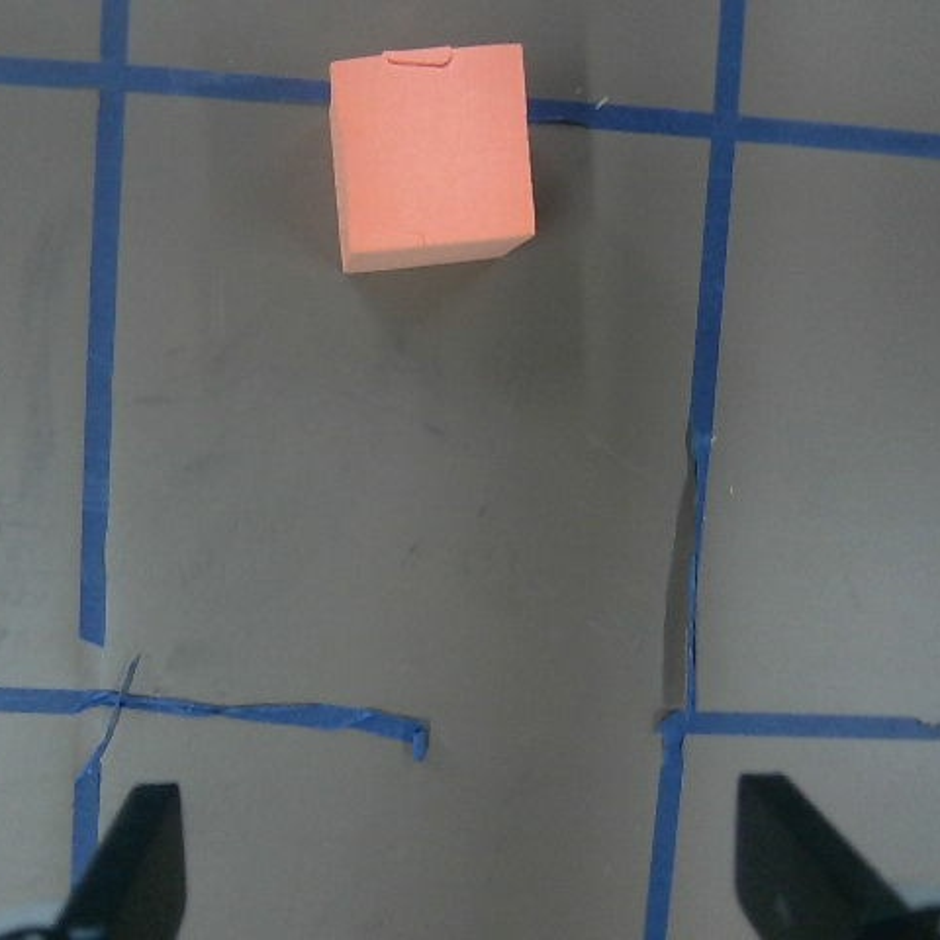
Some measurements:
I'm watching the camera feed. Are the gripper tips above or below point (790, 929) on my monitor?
The gripper tips appear above point (790, 929) in the shot.

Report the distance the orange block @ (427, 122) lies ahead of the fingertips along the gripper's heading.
I'd say 0.150m.

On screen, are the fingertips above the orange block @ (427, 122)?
No.

